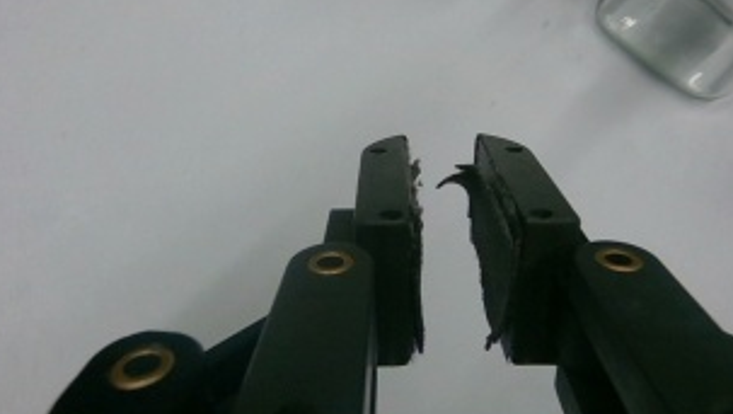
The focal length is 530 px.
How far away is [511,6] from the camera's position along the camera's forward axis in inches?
9.52

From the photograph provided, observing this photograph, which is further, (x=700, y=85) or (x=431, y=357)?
(x=700, y=85)

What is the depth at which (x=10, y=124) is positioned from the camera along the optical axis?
0.208 m

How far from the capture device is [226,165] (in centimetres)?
20.4

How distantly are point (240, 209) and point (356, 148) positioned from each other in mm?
50

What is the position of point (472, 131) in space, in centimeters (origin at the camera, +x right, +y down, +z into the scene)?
(4.4, -3.1, 21.5)

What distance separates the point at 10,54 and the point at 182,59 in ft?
0.221

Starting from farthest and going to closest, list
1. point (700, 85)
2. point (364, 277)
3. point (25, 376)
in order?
point (700, 85) > point (25, 376) > point (364, 277)

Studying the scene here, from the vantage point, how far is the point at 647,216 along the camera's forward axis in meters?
0.203

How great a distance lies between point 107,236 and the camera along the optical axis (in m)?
0.192

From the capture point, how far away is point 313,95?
218 millimetres

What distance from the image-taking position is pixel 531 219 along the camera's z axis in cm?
7.6

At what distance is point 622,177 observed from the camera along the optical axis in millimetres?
210

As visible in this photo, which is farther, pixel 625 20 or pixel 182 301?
pixel 625 20

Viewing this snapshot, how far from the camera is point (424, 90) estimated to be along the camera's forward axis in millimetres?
222

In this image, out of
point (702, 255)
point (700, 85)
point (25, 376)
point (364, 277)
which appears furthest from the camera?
point (700, 85)

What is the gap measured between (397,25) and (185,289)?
143 mm

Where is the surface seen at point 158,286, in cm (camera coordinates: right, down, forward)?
(-7.0, 2.7, 18.5)

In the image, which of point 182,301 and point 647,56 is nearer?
point 182,301

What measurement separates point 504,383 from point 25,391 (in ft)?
0.498

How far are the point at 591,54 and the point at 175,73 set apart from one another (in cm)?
18.4

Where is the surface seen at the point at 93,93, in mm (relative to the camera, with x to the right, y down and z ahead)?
(-108, -45, 215)

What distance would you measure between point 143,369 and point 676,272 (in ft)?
0.642
